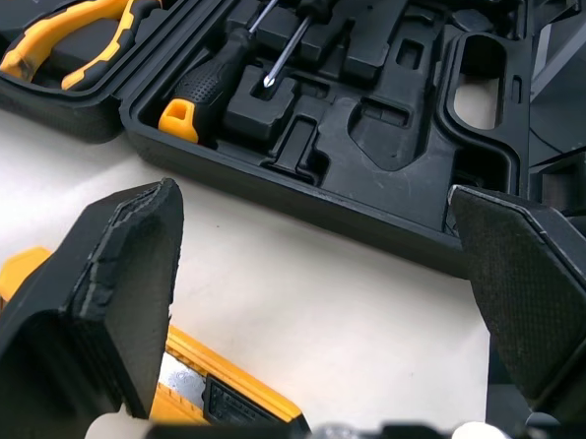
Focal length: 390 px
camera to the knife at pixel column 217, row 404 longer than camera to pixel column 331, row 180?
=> no
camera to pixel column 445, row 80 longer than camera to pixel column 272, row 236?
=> yes
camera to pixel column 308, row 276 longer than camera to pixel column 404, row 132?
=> no
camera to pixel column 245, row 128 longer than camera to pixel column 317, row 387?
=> yes
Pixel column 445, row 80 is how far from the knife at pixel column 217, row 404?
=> approximately 0.20 m
